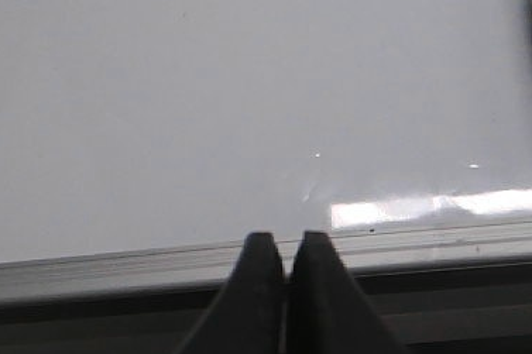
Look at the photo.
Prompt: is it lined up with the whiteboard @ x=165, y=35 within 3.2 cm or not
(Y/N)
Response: N

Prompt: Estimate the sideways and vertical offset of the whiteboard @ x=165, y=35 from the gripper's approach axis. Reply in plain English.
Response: The sideways and vertical offset from the gripper's axis to the whiteboard @ x=165, y=35 is 6.0 cm to the left and 3.2 cm down.

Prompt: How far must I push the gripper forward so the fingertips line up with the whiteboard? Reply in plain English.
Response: Along where the gripper points, the separation between its tips and the whiteboard is 25.5 cm.

